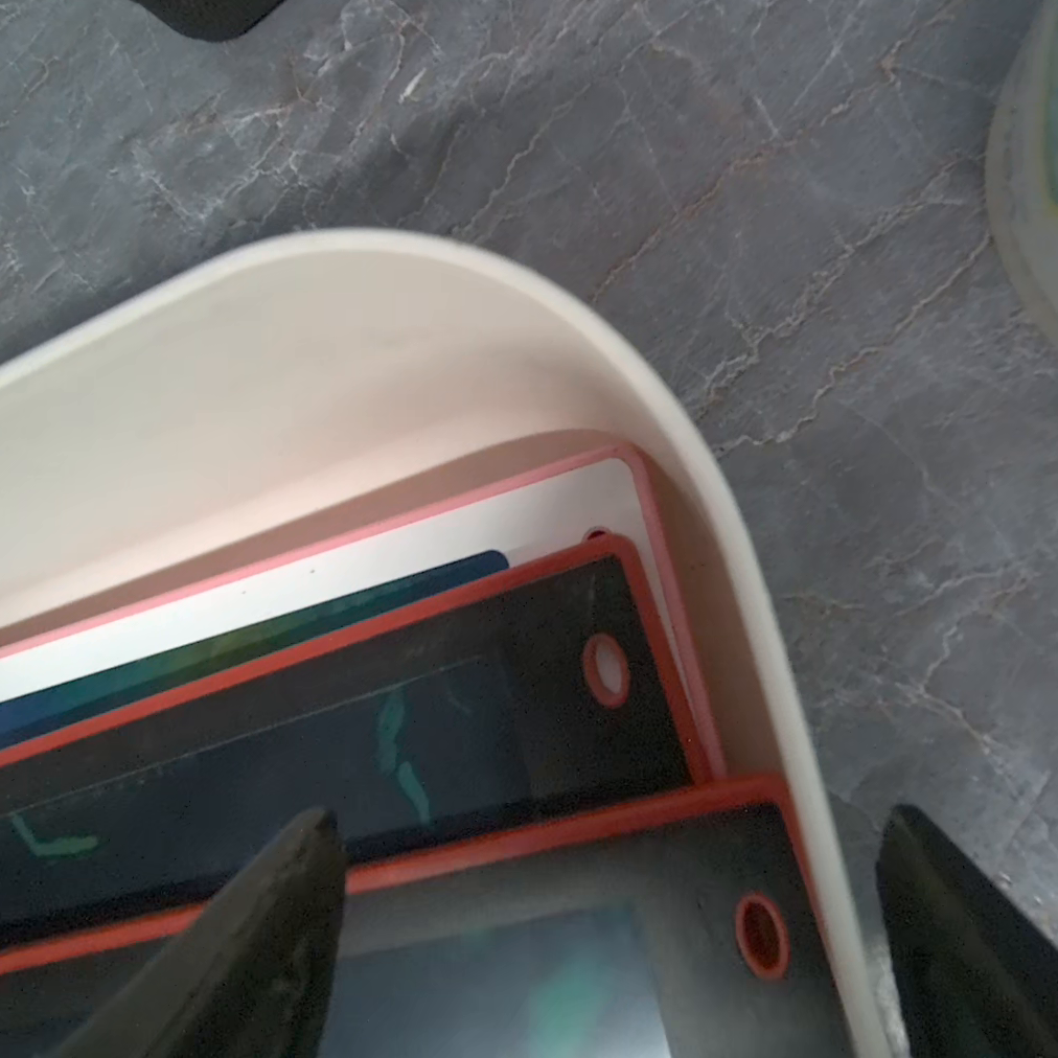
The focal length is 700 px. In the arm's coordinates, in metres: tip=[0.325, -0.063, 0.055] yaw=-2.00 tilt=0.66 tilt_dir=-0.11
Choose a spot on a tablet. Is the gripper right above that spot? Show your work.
Tablet: at (583, 962)
Where the gripper would land: (645, 825)
Gap right in the image ≈ -0.010 m
Gap up in the image ≈ -0.021 m
Image right, in the arm's axes = (cos(yaw), sin(yaw)) = (cos(-2.00), sin(-2.00)) = (-0.416, -0.909)
Image up, in the arm's axes = (-sin(yaw), cos(yaw)) = (0.909, -0.416)
Move = gap right · image right + gap up · image up = -0.010 · (-0.416, -0.909) + (-0.021) · (0.909, -0.416) = (-0.015, 0.018) m
New position = tip + move = (0.325, -0.063) + (-0.015, 0.018) = (0.310, -0.045) m
Length of the move = √((-0.015)² + 0.018²) = 0.023 m
Lined up (within 0.02 m)? 0.023 ≥ 0.02, so no
